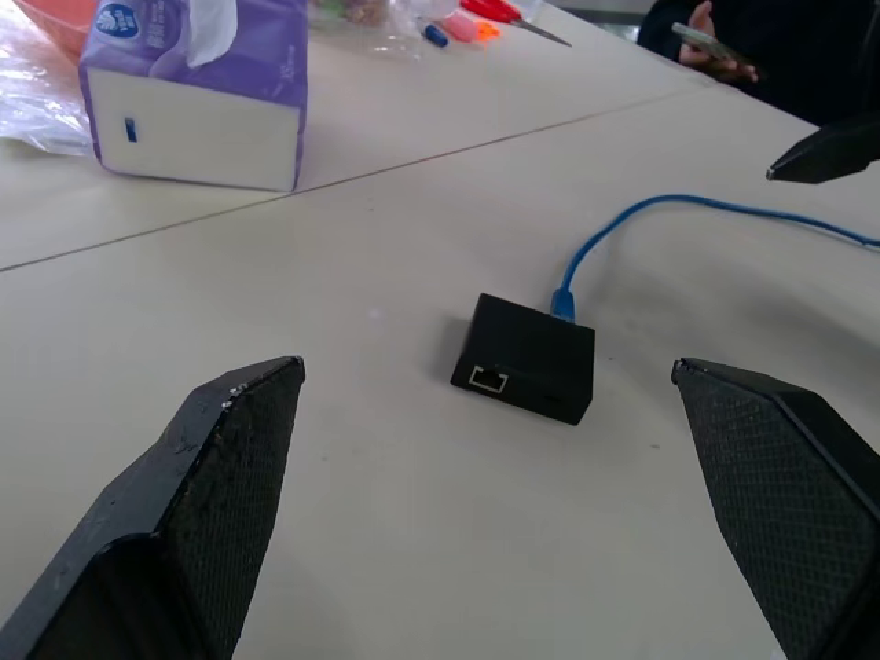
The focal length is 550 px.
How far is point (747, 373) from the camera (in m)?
0.087
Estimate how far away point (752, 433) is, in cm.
7.8
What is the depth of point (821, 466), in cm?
6.4
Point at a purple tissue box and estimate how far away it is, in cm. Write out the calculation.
Pixel: (200, 85)
Edges: (81, 92), (306, 96)
Size in pixels = √((306 − 81)² + (96 − 92)²) = 225 px
Physical size ≈ 9.4 cm
Depth = focal length × physical size / size in pixels = 550 × 9.4 / 225 = 23.0 cm
